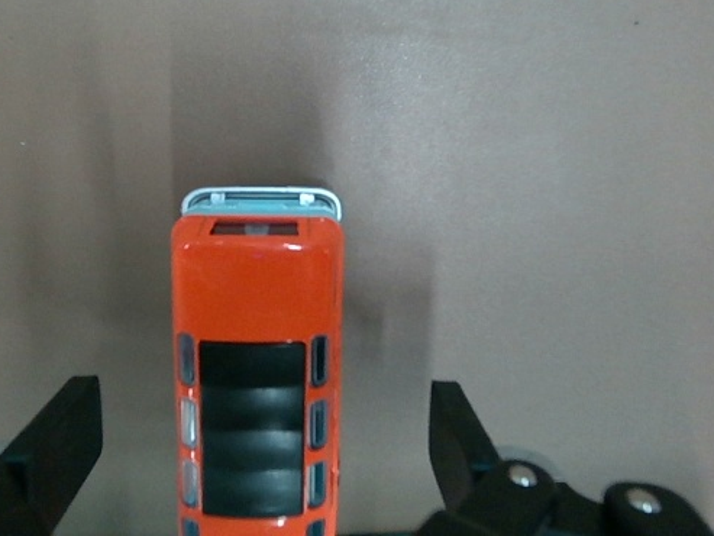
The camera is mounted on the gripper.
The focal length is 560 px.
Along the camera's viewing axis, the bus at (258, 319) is 6 inches out.
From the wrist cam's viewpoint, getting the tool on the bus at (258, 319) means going up.
